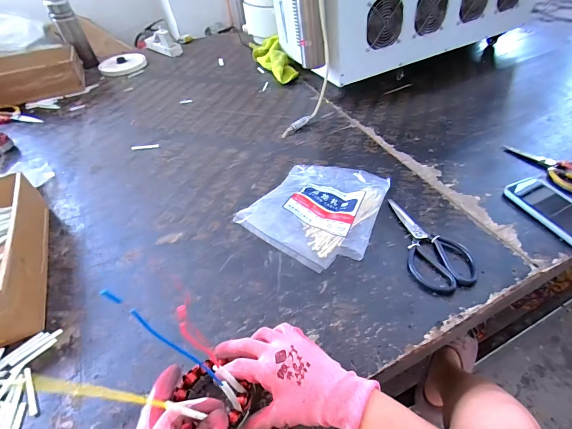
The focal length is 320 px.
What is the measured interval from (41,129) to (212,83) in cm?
47.8

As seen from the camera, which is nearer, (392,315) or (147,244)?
(392,315)

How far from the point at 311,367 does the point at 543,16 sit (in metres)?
1.684

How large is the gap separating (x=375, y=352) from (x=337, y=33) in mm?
720

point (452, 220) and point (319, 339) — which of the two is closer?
point (319, 339)

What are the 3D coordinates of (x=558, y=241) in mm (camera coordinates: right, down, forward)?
(435, 43, 479)

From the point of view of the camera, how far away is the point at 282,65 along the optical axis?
101.3cm

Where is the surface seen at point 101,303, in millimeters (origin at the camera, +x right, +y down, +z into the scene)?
(-267, 130, 506)

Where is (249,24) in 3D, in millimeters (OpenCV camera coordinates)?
(-133, -729, 1268)

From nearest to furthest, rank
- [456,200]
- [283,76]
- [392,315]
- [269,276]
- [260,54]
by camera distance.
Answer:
[392,315] < [269,276] < [456,200] < [283,76] < [260,54]

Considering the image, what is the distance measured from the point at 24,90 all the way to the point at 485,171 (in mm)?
1317

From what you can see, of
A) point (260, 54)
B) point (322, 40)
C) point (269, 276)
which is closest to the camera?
point (269, 276)

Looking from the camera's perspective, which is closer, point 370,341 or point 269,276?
point 370,341

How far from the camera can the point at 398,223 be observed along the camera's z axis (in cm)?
54.7

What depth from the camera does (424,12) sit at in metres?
0.838

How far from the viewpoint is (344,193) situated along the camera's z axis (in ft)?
1.980

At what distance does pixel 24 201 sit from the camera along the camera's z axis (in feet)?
1.904

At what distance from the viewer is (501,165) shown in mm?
634

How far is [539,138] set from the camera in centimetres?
74.7

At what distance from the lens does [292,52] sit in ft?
3.424

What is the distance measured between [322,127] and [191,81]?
55.3 cm

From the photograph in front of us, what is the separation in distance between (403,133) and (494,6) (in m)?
0.594

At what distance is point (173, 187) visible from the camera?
0.697 m
